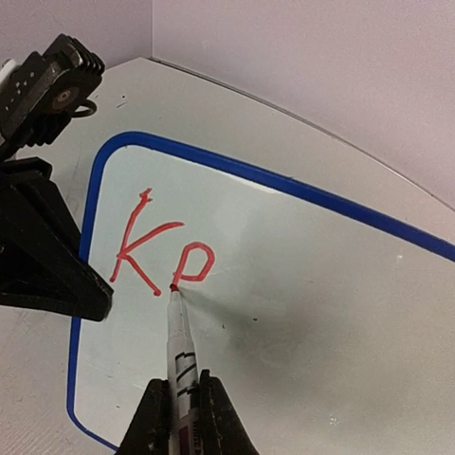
the board seen at (x=342, y=322) or the marker seen at (x=184, y=443) nearest fingertips = the marker
